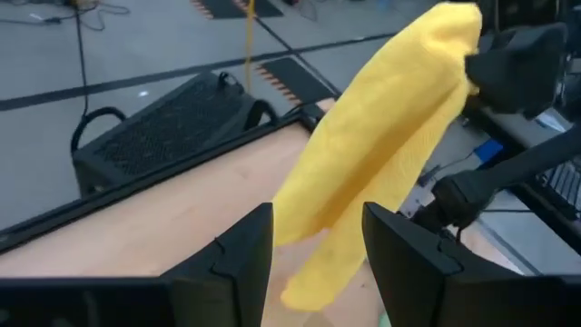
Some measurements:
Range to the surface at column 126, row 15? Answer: Around 207 centimeters.
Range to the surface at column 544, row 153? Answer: Around 50 centimeters.
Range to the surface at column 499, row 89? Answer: Around 22 centimeters.
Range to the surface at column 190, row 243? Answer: Around 42 centimeters.
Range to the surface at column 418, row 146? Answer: Around 20 centimeters.
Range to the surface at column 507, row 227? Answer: Around 196 centimeters.
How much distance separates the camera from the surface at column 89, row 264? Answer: Around 36 centimeters.
